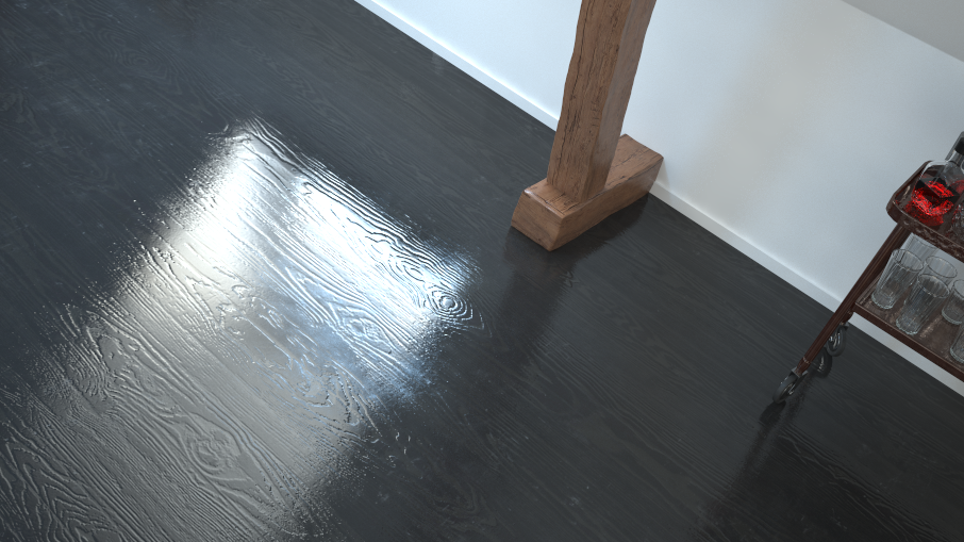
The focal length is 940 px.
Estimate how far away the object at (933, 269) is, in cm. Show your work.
Endpoints: (931, 254), (913, 291)
Physical size ≈ 10.9 cm
Size in the image = √((931 - 913)² + (291 - 254)²) = 41 px
Depth = focal length · physical size / size in the image = 940 · 10.9 / 41 = 249.9 cm
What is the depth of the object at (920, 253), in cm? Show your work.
Endpoints: (908, 235), (934, 253)
Physical size ≈ 9.1 cm
Size in the image = √((934 - 908)² + (253 - 235)²) = 32 px
Depth = focal length · physical size / size in the image = 940 · 9.1 / 32 = 267.3 cm
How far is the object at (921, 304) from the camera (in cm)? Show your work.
Endpoints: (937, 277), (905, 333)
Physical size ≈ 16.9 cm
Size in the image = √((937 - 905)² + (333 - 277)²) = 64 px
Depth = focal length · physical size / size in the image = 940 · 16.9 / 64 = 248.2 cm
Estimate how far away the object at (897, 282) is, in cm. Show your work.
Endpoints: (912, 252), (877, 305)
Physical size ≈ 17.2 cm
Size in the image = √((912 - 877)² + (305 - 252)²) = 64 px
Depth = focal length · physical size / size in the image = 940 · 17.2 / 64 = 252.6 cm
